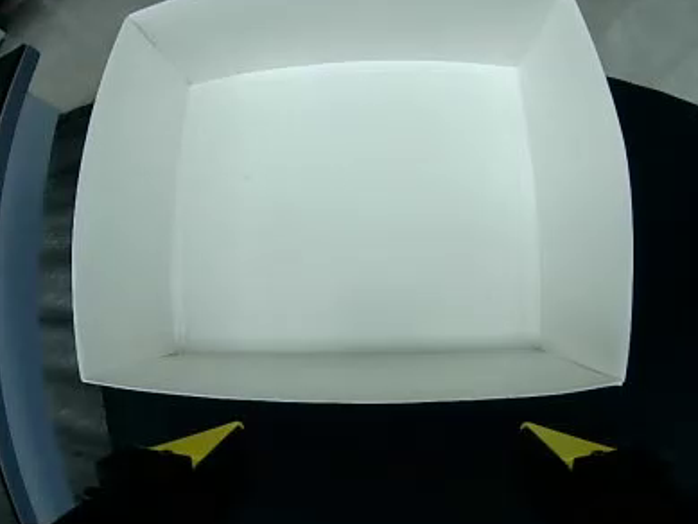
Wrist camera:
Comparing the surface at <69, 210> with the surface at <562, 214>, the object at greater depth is the surface at <69, 210>.
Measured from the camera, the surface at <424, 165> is 348mm away.
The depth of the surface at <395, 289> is 343mm.
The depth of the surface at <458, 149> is 346mm.
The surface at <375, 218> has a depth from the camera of 349mm.
